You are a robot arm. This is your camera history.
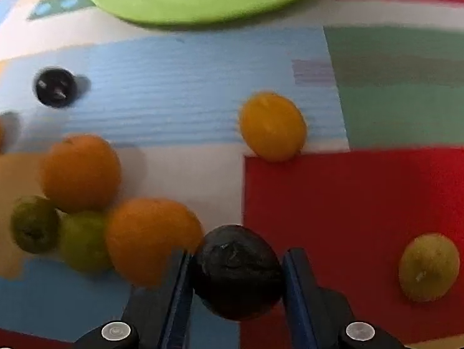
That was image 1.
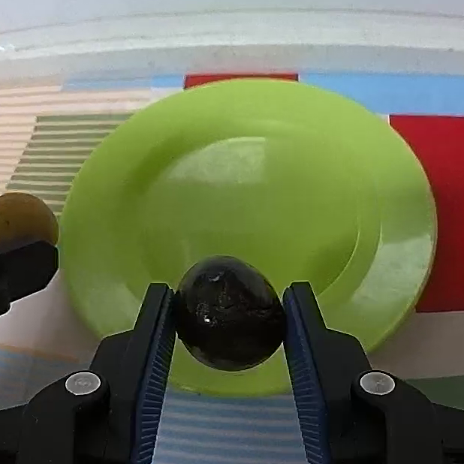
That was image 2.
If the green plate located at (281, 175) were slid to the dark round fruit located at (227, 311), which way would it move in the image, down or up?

down

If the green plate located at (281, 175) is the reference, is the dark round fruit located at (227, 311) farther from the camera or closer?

closer

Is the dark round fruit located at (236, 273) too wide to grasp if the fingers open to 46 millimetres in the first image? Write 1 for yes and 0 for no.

0

